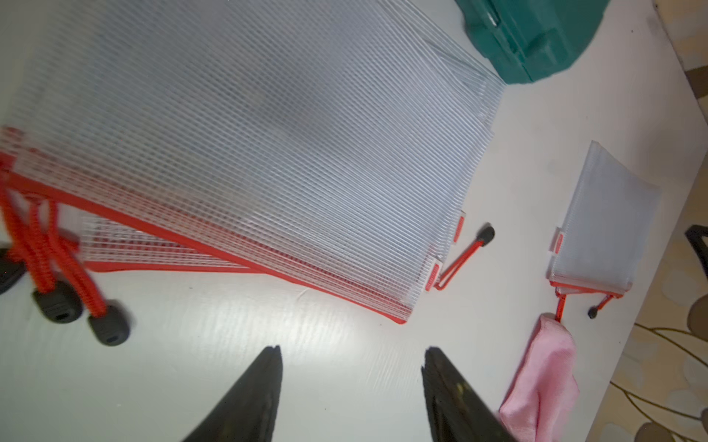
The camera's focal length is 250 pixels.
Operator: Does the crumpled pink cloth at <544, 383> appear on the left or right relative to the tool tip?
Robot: right
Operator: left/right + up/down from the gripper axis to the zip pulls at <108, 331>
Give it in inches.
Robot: 5.3 in left, 1.0 in down
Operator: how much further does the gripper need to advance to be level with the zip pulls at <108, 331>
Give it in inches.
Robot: ~1.3 in
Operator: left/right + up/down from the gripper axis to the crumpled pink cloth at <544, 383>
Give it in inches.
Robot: 11.1 in right, 10.9 in down
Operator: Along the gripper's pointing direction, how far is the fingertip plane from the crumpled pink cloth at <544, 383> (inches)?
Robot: ~6.2 in
